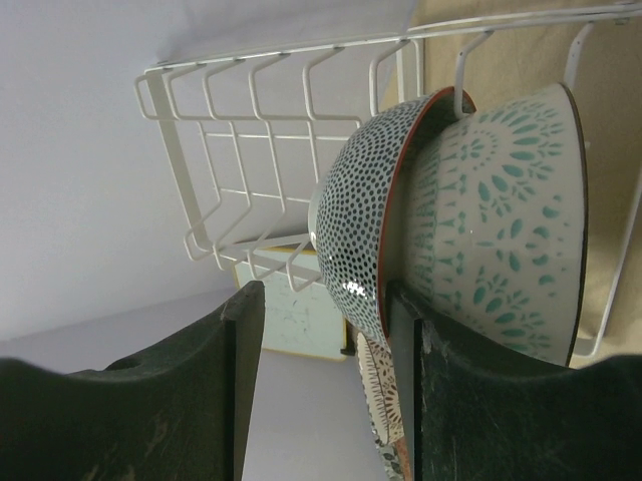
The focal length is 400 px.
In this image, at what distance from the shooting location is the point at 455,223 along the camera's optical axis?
0.117 meters

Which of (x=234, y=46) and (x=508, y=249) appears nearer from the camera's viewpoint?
(x=508, y=249)

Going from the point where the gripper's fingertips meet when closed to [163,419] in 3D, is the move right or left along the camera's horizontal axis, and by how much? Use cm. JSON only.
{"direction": "left", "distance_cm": 2.3}

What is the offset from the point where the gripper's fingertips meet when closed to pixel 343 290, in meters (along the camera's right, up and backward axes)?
(0.007, -0.001, -0.001)

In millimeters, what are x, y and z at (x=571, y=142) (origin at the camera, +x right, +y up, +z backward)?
(66, 28, -105)

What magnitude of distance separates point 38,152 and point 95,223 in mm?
159

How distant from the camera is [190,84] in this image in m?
0.323

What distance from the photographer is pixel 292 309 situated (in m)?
0.775

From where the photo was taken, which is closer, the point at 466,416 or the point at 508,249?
the point at 466,416

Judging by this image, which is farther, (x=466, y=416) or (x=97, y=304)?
(x=97, y=304)

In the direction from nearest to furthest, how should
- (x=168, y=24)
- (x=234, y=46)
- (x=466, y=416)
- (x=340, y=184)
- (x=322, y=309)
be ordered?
(x=466, y=416), (x=340, y=184), (x=168, y=24), (x=234, y=46), (x=322, y=309)

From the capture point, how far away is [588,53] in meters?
0.169

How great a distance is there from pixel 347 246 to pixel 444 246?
1.39 inches

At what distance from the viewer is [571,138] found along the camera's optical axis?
0.105 metres

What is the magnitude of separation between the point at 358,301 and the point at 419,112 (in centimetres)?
7.0

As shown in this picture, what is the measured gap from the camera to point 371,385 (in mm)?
446

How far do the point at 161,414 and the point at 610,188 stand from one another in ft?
0.648

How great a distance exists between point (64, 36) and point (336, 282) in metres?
0.257

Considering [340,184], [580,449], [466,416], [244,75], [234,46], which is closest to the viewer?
[580,449]

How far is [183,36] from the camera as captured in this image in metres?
0.281

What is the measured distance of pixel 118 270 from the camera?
25.67 inches

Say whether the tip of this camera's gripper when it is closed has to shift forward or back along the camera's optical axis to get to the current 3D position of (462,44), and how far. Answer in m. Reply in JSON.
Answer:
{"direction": "forward", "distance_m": 0.101}

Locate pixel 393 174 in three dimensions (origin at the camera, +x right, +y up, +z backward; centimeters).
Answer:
(2.1, 2.3, -12.7)

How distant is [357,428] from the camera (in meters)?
0.844

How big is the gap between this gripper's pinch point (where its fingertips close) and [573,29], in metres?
0.159

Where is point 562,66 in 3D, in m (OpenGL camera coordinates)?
(0.111, 0.085, -0.184)

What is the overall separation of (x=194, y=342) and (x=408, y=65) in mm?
282
